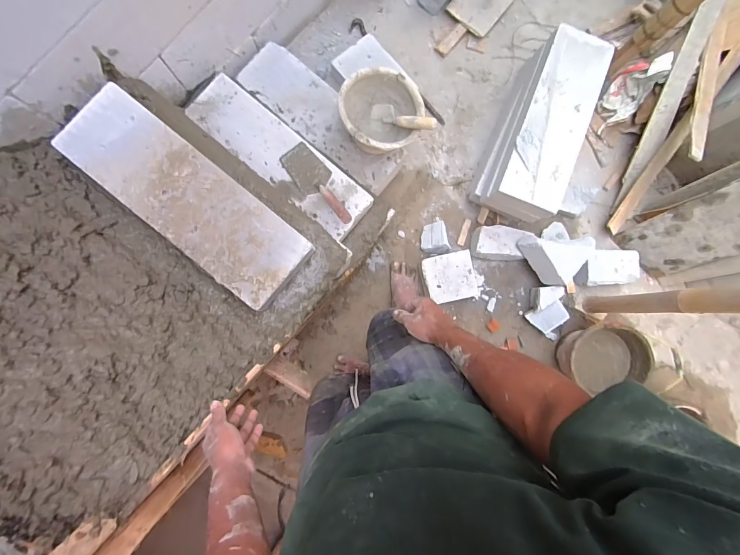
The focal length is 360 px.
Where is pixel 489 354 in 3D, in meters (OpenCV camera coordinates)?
(0.165, 0.107, 0.499)

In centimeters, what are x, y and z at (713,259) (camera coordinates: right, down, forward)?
(125.7, -6.5, 131.5)

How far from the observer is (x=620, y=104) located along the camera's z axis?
1.54 metres

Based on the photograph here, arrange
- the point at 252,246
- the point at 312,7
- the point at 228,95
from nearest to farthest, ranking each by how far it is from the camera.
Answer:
the point at 252,246 < the point at 228,95 < the point at 312,7

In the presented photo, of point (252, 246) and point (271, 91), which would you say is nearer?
point (252, 246)

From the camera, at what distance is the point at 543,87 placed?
47.56 inches

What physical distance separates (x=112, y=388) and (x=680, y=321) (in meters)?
1.99

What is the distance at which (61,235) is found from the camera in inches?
31.50

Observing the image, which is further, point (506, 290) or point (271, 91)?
point (506, 290)

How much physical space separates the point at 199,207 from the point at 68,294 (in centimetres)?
31.4

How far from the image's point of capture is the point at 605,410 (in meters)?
0.32

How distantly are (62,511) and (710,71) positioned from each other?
2261 mm

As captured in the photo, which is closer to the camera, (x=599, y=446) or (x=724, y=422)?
(x=599, y=446)

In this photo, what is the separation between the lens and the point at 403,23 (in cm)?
152.9

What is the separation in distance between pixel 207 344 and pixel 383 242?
827mm

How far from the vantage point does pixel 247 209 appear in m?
0.85

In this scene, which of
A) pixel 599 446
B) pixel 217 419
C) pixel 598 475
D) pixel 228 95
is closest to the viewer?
pixel 598 475

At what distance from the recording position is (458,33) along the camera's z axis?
1.52 m

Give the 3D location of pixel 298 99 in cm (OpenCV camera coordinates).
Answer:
(-25.0, -62.5, 126.4)

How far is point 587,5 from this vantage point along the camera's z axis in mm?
1609

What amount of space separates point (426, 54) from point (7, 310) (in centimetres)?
158.1

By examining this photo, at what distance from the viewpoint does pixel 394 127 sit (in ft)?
3.90

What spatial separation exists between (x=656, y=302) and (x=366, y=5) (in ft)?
5.17
